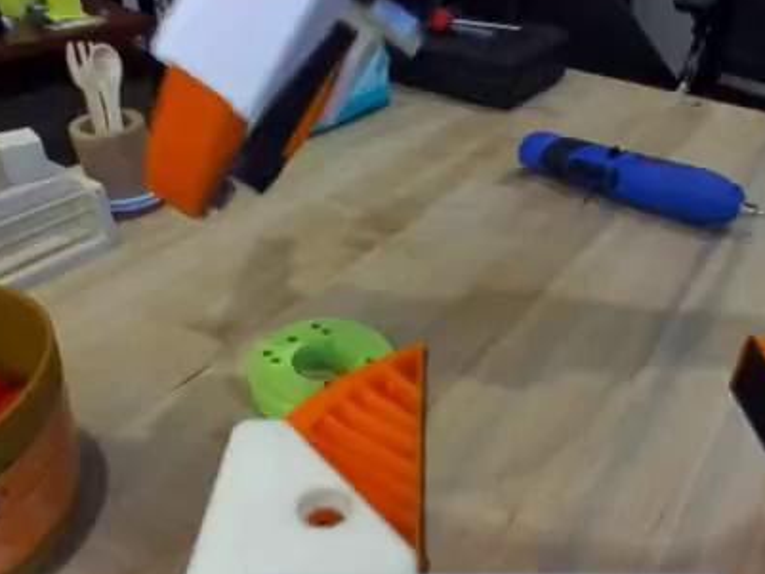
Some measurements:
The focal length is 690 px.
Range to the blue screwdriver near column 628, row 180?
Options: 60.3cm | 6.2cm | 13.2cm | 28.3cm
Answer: 60.3cm
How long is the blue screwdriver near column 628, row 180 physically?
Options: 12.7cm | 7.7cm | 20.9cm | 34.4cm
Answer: 20.9cm
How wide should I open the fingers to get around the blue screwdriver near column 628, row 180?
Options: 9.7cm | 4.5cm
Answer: 4.5cm
